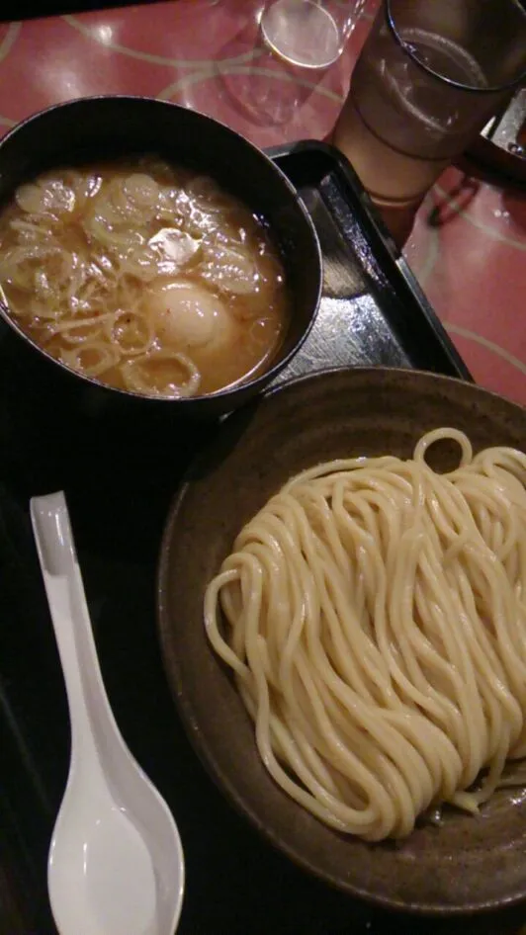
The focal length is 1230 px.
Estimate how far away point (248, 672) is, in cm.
44.8
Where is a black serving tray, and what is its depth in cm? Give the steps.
Pixel: (362, 277)
Edge pixels: (303, 142), (399, 366)
Apparent size = sqrt((399 - 303)**2 + (366 - 142)**2) = 244 px
True size ~ 11.2 cm
Distance from the camera = focal length * true size / apparent size = 1230 * 11.2 / 244 = 56.5 cm
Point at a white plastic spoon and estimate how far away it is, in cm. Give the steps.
Pixel: (102, 780)
Edge pixels: (48, 498), (129, 934)
Apparent size = sqrt((129 - 48)**2 + (934 - 498)**2) = 443 px
True size ~ 14.9 cm
Distance from the camera = focal length * true size / apparent size = 1230 * 14.9 / 443 = 41.4 cm
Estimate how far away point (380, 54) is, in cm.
57.6
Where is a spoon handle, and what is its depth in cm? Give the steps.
Pixel: (71, 622)
Edge pixels: (47, 495), (95, 750)
Apparent size = sqrt((95 - 47)**2 + (750 - 495)**2) = 259 px
True size ~ 9.3 cm
Distance from the camera = focal length * true size / apparent size = 1230 * 9.3 / 259 = 44.2 cm
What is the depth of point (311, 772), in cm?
44.1
